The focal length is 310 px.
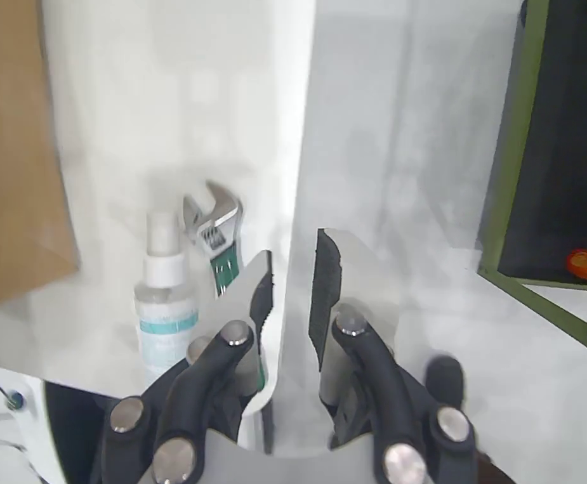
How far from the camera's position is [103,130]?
203 millimetres

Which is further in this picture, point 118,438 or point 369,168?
point 369,168

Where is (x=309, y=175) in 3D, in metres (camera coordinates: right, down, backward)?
(0.034, -0.167, -0.780)

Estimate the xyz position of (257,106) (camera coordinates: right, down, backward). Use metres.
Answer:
(-0.022, -0.080, -0.184)

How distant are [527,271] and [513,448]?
25.31 inches

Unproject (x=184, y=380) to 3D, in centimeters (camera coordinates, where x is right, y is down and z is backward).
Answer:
(-2.7, 3.3, -7.1)

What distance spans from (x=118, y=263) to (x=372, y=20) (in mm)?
762

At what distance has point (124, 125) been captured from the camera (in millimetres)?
200

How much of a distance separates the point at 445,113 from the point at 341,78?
25.8 centimetres

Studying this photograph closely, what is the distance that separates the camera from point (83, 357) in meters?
0.246

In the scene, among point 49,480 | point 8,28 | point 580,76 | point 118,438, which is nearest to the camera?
point 118,438

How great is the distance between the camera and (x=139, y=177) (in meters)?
0.206

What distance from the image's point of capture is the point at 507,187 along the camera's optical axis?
0.598 m

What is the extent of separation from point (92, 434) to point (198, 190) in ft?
2.593

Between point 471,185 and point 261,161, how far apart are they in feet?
2.338

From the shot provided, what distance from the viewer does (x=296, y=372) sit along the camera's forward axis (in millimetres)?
866

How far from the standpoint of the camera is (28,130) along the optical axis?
18.4 centimetres

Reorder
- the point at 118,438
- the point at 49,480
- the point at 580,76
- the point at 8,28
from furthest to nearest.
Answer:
the point at 49,480 → the point at 580,76 → the point at 8,28 → the point at 118,438

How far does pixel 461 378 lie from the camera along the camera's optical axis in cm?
80.7

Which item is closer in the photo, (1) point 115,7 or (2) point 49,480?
(1) point 115,7

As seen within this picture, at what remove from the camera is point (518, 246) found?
2.079 ft

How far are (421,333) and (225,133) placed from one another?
81.7 cm

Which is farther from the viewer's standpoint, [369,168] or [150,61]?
[369,168]
